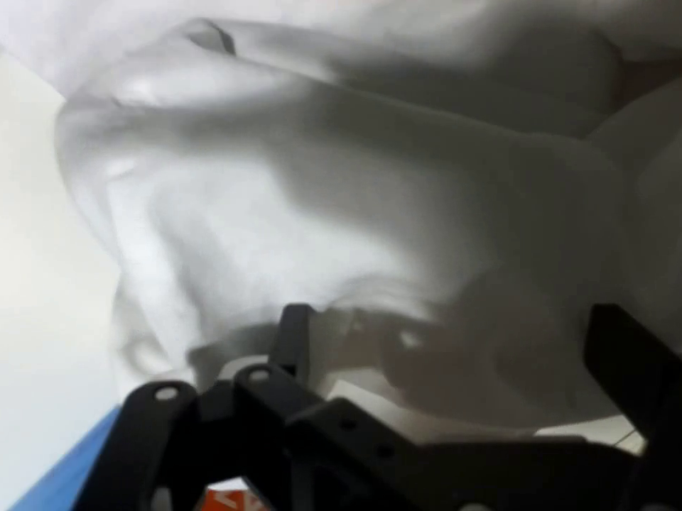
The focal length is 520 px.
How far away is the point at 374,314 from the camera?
15.6 centimetres

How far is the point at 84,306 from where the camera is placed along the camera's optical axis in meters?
0.269

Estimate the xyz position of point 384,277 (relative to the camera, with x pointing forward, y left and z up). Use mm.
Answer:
(155, -13, -7)

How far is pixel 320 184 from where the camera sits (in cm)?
15.1

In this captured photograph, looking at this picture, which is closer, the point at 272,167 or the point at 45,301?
the point at 272,167

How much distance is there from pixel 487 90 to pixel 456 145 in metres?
0.042

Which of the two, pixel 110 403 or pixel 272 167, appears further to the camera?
pixel 110 403

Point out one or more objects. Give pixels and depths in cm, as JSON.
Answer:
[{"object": "creased white cloth", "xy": [349, 227], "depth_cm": 15.0}]

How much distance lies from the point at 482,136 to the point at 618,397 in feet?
0.272

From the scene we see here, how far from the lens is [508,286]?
148 mm

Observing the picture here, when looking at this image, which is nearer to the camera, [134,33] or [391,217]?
[391,217]

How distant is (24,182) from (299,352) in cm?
17.6

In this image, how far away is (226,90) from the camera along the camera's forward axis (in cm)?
16.4

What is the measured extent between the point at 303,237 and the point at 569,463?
0.303 ft

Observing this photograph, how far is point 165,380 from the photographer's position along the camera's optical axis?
0.363ft

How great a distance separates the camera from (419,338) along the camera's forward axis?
0.154 metres

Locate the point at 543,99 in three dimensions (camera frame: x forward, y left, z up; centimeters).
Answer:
(18.3, -7.2, 5.5)

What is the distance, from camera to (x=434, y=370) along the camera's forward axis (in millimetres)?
153
